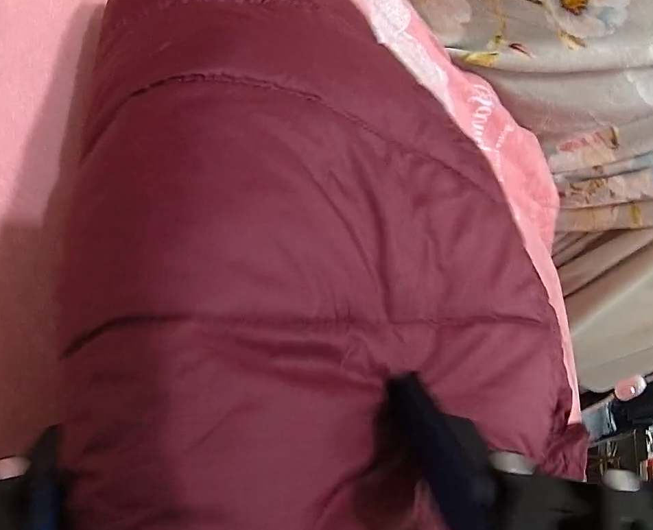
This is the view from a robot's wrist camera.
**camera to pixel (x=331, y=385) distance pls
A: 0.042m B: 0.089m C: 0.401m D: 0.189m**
B: 0.089m

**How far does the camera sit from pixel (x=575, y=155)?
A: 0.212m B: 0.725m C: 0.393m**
B: 0.725m

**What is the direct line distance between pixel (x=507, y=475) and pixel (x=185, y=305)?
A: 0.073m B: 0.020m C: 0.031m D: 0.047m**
A: 0.073m

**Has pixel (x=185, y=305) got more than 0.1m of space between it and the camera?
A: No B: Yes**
A: No

